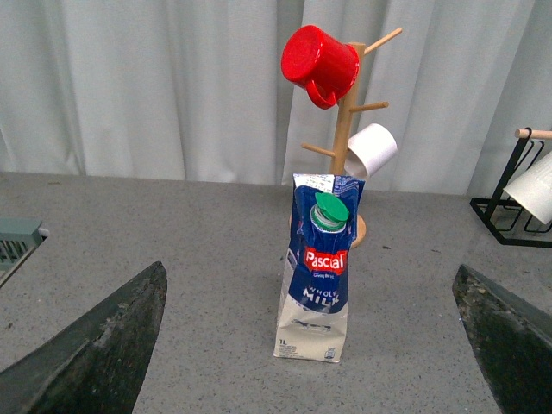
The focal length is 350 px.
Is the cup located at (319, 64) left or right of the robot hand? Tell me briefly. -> The lateral correction needed for the cup located at (319, 64) is to the right.
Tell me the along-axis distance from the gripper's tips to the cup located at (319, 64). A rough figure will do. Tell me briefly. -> The gripper's remaining advance to be level with the cup located at (319, 64) is 0.34 m.
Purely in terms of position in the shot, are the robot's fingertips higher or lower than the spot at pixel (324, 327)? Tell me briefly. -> In the shot, the robot's fingertips appear higher than the spot at pixel (324, 327).
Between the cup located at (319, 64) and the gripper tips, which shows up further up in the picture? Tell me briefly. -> In the picture, the cup located at (319, 64) appears further up.
